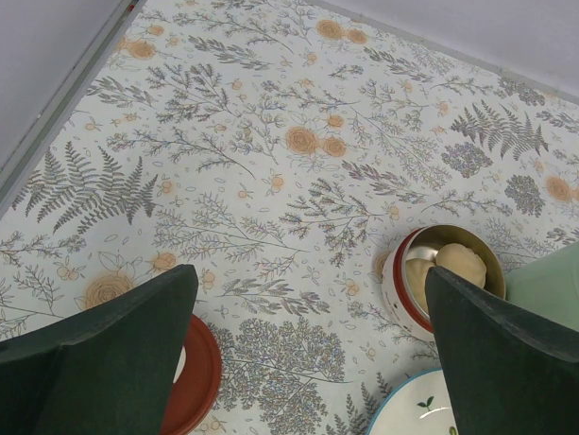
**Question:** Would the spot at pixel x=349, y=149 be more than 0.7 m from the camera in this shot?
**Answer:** no

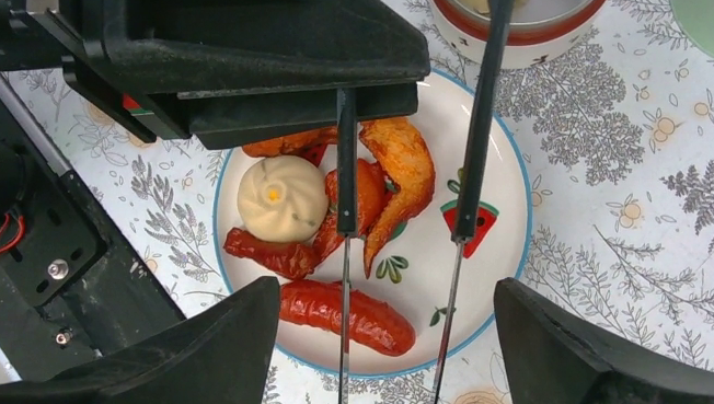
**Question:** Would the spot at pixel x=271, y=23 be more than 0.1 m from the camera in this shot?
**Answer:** yes

